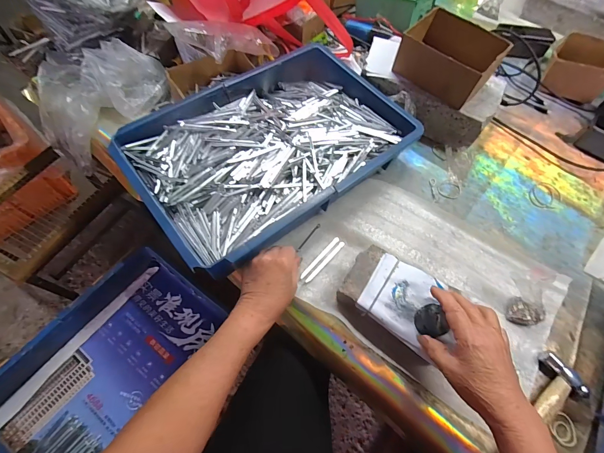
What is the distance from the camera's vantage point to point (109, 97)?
1.776ft

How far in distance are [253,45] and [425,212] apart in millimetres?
443

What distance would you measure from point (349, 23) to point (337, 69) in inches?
8.74

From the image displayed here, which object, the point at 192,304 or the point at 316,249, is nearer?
the point at 316,249

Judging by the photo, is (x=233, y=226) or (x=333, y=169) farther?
(x=333, y=169)

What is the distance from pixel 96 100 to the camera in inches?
21.11

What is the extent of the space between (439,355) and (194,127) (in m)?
0.469

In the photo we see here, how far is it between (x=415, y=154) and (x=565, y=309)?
0.338 m

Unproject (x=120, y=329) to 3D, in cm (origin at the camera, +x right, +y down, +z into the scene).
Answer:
(-37.9, 21.4, 62.1)

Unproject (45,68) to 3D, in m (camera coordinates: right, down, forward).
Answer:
(-0.482, -0.297, 0.562)

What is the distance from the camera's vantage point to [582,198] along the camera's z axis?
540mm

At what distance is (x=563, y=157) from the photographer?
1.902 feet

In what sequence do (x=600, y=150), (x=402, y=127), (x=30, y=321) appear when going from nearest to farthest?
(x=402, y=127)
(x=600, y=150)
(x=30, y=321)

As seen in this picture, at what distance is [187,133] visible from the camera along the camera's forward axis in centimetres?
48.5

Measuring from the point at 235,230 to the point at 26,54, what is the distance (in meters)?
0.617

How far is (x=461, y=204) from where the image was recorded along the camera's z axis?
0.520 meters

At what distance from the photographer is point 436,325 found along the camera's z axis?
367 millimetres

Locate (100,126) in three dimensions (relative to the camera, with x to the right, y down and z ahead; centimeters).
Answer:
(-36.9, -18.4, 54.8)

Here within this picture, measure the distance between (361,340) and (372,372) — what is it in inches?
1.71

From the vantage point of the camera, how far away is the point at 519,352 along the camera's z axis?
1.349 ft

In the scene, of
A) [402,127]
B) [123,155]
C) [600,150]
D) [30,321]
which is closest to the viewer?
[123,155]

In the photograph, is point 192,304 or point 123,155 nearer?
point 123,155

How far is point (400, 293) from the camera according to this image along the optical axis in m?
0.396
